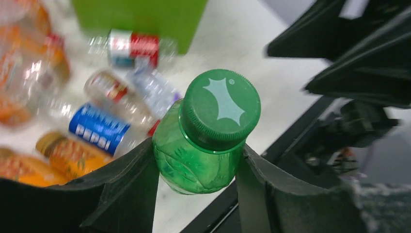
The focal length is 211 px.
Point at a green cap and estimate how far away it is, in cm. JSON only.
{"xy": [220, 110], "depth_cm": 7.4}
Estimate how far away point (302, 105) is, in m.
0.542
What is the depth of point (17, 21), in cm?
34.4
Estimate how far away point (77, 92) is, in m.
0.374
